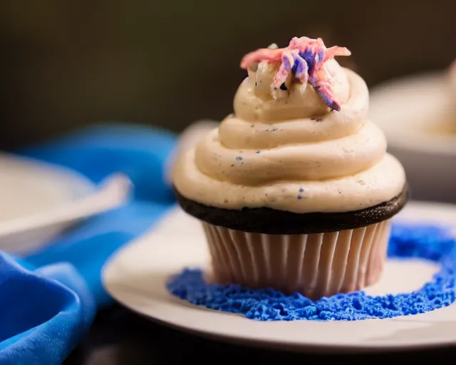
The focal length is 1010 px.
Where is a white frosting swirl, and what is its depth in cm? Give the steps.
Location: (293, 152)
Opposite edges: (182, 158), (385, 145)
Size in the image = √((385 - 182)² + (158 - 145)²) = 203 px
Physical size ≈ 6.8 cm
Depth = focal length · physical size / size in the image = 1010 · 6.8 / 203 = 33.8 cm
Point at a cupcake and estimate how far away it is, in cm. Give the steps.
Location: (295, 178)
Opposite edges: (295, 39), (295, 291)
Size in the image = 291 - 39 = 252 px
Physical size ≈ 8.5 cm
Depth = focal length · physical size / size in the image = 1010 · 8.5 / 252 = 34.1 cm
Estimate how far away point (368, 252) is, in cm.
35.5
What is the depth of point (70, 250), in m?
0.413
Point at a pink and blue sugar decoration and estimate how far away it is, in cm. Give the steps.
Location: (301, 65)
Opposite edges: (246, 54), (328, 74)
Size in the image = √((328 - 246)² + (74 - 54)²) = 84 px
Physical size ≈ 2.8 cm
Depth = focal length · physical size / size in the image = 1010 · 2.8 / 84 = 33.7 cm
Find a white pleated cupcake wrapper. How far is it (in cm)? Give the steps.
Location: (300, 259)
Opposite edges: (211, 259), (385, 258)
Size in the image = √((385 - 211)² + (259 - 258)²) = 174 px
Physical size ≈ 6.0 cm
Depth = focal length · physical size / size in the image = 1010 · 6.0 / 174 = 34.8 cm
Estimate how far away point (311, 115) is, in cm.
34.2
